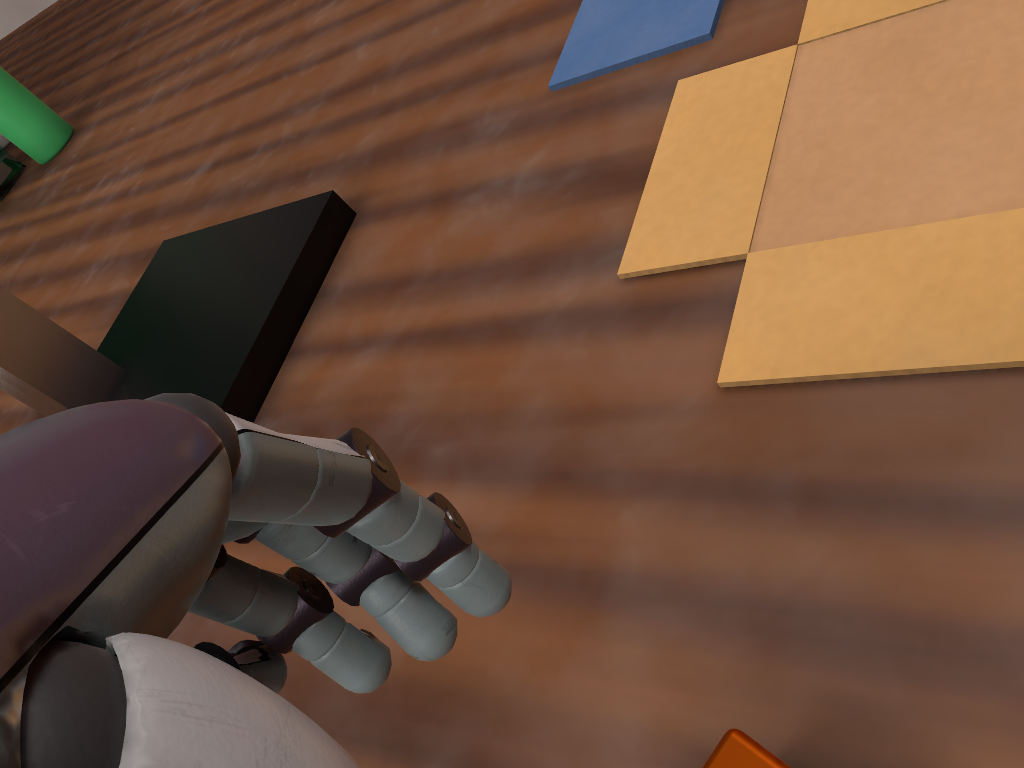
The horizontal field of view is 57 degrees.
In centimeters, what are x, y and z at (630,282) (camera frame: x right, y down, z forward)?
(5.0, -4.3, 40.1)

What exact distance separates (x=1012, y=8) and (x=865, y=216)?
0.104m

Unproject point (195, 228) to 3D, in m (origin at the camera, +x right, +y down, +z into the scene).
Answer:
(-0.245, -0.120, 0.728)

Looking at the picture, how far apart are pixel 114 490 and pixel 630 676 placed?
0.230m

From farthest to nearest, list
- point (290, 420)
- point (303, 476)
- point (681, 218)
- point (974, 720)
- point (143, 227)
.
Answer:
point (143, 227) → point (290, 420) → point (681, 218) → point (974, 720) → point (303, 476)

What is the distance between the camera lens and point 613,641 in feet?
1.007

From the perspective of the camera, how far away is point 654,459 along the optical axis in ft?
1.113

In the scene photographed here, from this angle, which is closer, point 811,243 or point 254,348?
point 811,243

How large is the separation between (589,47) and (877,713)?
393 millimetres

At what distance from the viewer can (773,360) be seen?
32.8 cm

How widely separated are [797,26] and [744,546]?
0.857 feet

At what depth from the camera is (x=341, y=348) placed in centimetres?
50.6

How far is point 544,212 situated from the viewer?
1.532 feet

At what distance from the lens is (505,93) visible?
0.560m

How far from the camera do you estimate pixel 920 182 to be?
1.102 feet

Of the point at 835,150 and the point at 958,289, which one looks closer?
the point at 958,289

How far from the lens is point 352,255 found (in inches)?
21.93

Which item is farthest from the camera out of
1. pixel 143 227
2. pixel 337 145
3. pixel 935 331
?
pixel 143 227

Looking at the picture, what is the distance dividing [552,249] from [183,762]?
1.263 ft

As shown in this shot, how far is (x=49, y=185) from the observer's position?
106.4 centimetres

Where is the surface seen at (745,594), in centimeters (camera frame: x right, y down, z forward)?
(7.2, 6.5, 28.9)

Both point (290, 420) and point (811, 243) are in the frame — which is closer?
point (811, 243)

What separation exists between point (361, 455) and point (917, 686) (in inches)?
6.49
